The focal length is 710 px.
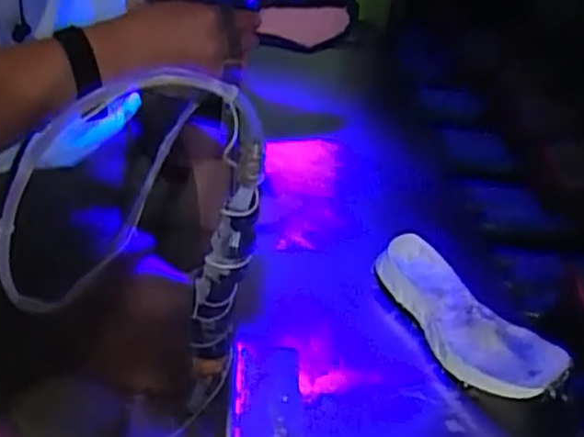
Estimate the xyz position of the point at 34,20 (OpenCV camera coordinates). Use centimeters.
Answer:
(-22.1, -17.0, 60.3)

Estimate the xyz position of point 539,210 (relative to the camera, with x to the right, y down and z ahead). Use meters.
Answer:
(0.284, -0.009, 0.812)

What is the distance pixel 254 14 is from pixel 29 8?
0.191 metres

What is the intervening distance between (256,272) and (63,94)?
8.35 inches

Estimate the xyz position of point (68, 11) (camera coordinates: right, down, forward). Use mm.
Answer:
(-233, -216, 734)

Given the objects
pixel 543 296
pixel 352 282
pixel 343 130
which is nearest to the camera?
pixel 352 282

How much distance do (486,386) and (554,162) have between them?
417 mm

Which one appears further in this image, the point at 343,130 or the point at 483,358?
the point at 343,130

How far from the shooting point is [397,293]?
1.816 ft

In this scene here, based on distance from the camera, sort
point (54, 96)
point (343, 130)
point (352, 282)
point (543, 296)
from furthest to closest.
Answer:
point (343, 130)
point (543, 296)
point (352, 282)
point (54, 96)

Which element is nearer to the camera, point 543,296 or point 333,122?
point 543,296

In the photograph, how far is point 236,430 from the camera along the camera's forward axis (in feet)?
1.441

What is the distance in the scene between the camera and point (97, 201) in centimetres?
71.4

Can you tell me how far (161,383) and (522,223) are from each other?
0.431 meters

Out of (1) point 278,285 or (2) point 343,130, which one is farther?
(2) point 343,130

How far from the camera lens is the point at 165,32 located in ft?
2.098

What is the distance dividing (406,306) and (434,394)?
77 mm

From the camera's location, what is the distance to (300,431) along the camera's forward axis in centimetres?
44.7

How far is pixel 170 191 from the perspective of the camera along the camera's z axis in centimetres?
85.0

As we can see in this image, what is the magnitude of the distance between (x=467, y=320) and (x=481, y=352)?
1.28 inches

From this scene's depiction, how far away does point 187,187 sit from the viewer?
862 mm

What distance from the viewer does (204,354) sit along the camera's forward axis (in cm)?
47.0

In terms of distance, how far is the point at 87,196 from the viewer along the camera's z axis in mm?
714
